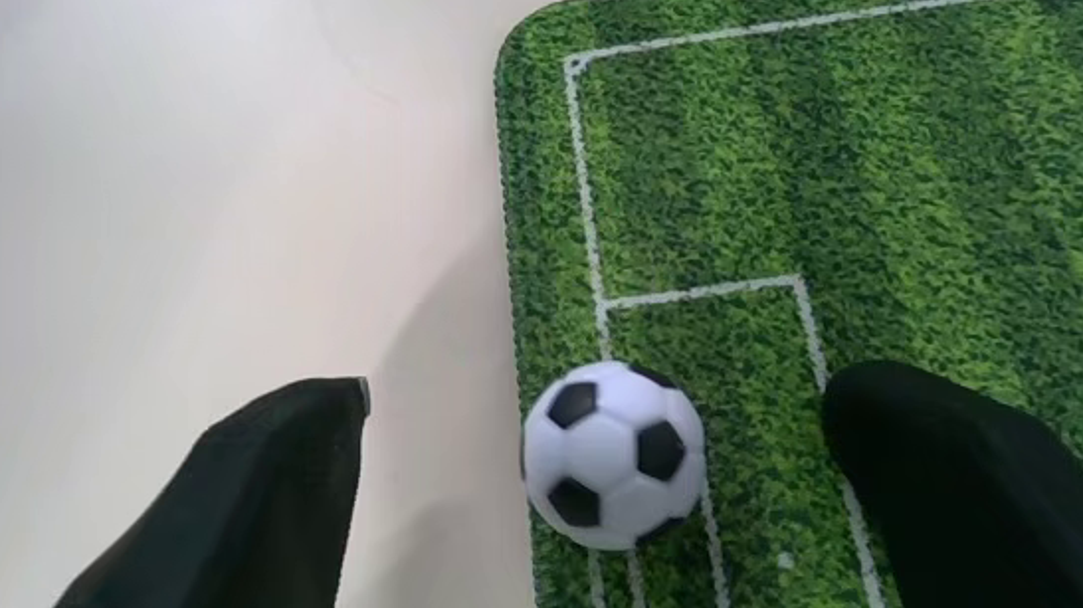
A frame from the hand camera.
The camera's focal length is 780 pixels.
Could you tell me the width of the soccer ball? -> 2.3 cm.
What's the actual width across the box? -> I can't spot any box.
